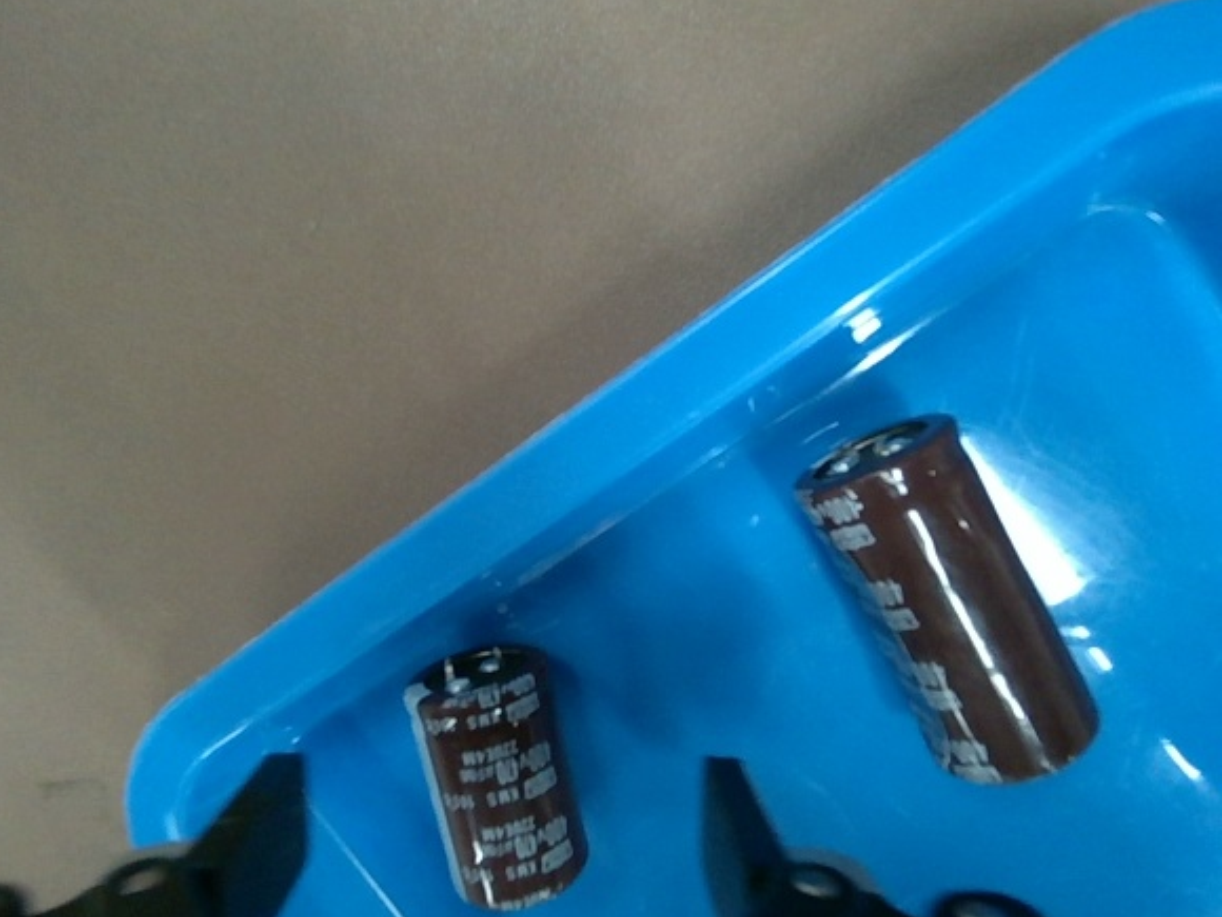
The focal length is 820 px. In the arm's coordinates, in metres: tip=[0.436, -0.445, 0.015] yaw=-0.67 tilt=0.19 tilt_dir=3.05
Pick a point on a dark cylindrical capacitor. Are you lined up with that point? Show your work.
Dark cylindrical capacitor: pixel (1003, 707)
Spot straight below the gripper: (503, 813)
Error right in the image ~ 0.089 m
Error up in the image ~ 0.031 m
Image right, in the arm's axes = (cos(yaw), sin(yaw)) = (cos(-0.67), sin(-0.67)) = (0.784, -0.621)
Image up, in the arm's axes = (-sin(yaw), cos(yaw)) = (0.621, 0.784)
Move = error right * image right + error up * image up = 0.089 * (0.784, -0.621) + 0.031 * (0.621, 0.784) = (0.089, -0.031) m
Target = tip + move = (0.436, -0.445) + (0.089, -0.031) = (0.525, -0.476) m
Length of the move = sqrt(0.089**2 + (-0.031)**2) = 0.094 m
Lined up (within 0.02 m)? 0.094 >= 0.02, so no
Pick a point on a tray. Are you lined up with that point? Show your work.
Tray: pixel (1022, 285)
Spot straight below the gripper: (503, 813)
Error right in the image ~ 0.096 m
Error up in the image ~ 0.101 m
Image right, in the arm's axes = (cos(yaw), sin(yaw)) = (cos(-0.67), sin(-0.67)) = (0.784, -0.621)
Image up, in the arm's axes = (-sin(yaw), cos(yaw)) = (0.621, 0.784)
Move = error right * image right + error up * image up = 0.096 * (0.784, -0.621) + 0.101 * (0.621, 0.784) = (0.138, 0.020) m
Target = tip + move = (0.436, -0.445) + (0.138, 0.020) = (0.574, -0.425) m
Length of the move = sqrt(0.138**2 + 0.020**2) = 0.139 m
Lined up (within 0.02 m)? 0.139 >= 0.02, so no
